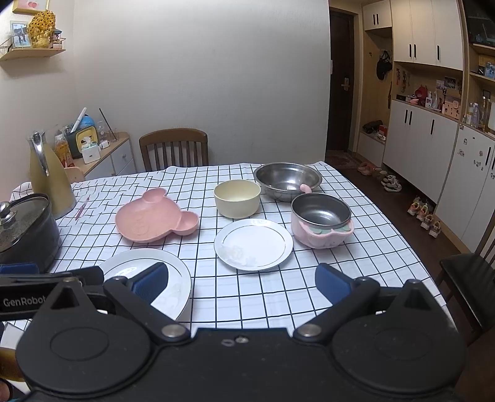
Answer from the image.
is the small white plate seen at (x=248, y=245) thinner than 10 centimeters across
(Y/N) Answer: N
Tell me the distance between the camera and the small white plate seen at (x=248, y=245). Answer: 45.6 centimeters
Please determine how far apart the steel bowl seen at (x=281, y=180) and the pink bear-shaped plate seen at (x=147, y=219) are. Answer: 39.3 centimeters
